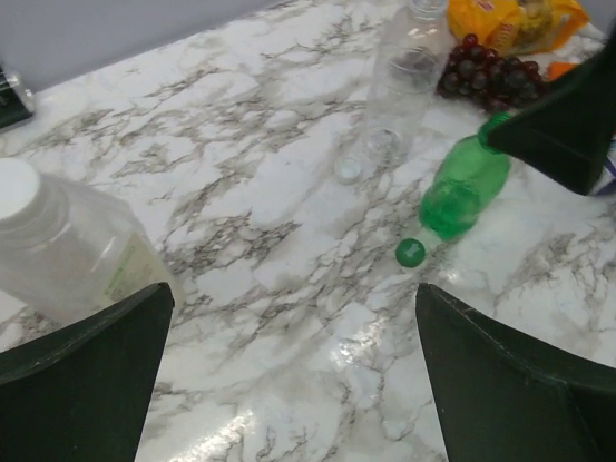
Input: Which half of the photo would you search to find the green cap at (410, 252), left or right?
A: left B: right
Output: B
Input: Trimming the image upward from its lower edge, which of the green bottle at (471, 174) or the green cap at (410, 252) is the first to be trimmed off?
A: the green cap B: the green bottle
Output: A
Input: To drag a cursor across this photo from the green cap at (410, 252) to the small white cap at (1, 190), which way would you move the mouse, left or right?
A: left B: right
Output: A
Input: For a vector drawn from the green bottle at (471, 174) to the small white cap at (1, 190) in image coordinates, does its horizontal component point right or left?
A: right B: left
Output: B
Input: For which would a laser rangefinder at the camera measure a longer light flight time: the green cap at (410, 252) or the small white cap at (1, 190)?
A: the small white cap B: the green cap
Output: B
